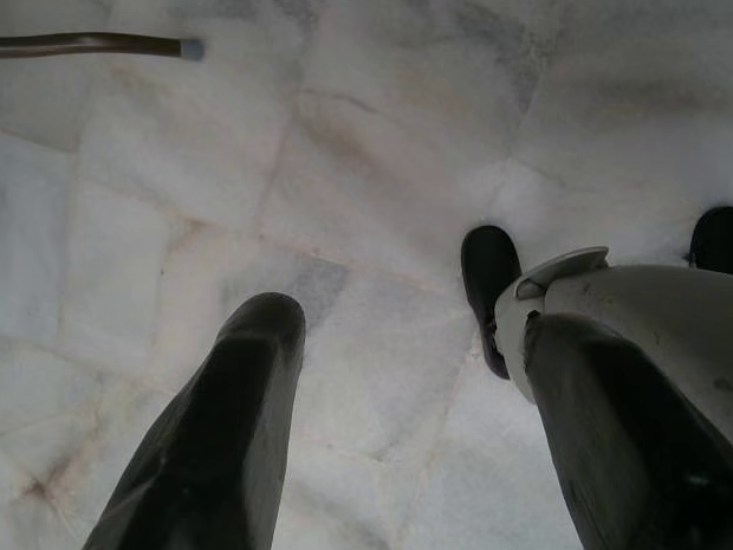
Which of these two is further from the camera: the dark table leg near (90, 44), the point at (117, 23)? The point at (117, 23).
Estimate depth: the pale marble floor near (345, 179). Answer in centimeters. 62.9 centimeters.
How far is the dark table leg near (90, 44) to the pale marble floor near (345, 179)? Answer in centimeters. 32.7 centimeters.
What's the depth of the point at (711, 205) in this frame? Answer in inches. 22.5 inches.
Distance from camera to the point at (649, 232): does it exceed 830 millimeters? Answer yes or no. No.
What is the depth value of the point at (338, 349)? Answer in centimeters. 65.8 centimeters.
